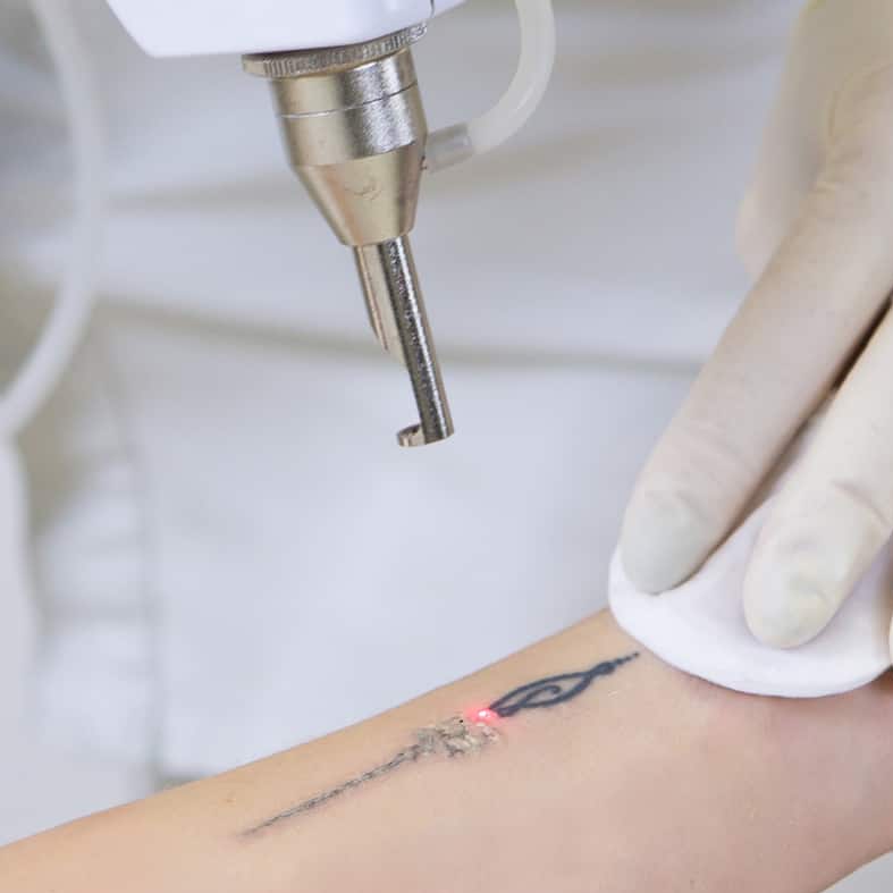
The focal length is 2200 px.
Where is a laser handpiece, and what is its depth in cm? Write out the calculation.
Position in the image: (369, 185)
Endpoints: (330, 49), (435, 439)
Apparent size = sqrt((435 - 330)**2 + (439 - 49)**2) = 404 px
Physical size ~ 6.7 cm
Depth = focal length * physical size / apparent size = 2200 * 6.7 / 404 = 36.5 cm
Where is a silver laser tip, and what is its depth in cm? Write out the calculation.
Position in the image: (404, 333)
Endpoints: (379, 244), (437, 441)
Apparent size = sqrt((437 - 379)**2 + (441 - 244)**2) = 205 px
Physical size ~ 3.6 cm
Depth = focal length * physical size / apparent size = 2200 * 3.6 / 205 = 38.6 cm
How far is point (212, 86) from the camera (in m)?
0.56
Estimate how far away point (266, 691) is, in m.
0.58
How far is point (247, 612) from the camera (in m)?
0.58
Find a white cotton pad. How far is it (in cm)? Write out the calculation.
Position in the image: (725, 631)
Endpoints: (618, 622), (890, 613)
Apparent size = sqrt((890 - 618)**2 + (622 - 613)**2) = 272 px
Physical size ~ 5.2 cm
Depth = focal length * physical size / apparent size = 2200 * 5.2 / 272 = 42.1 cm
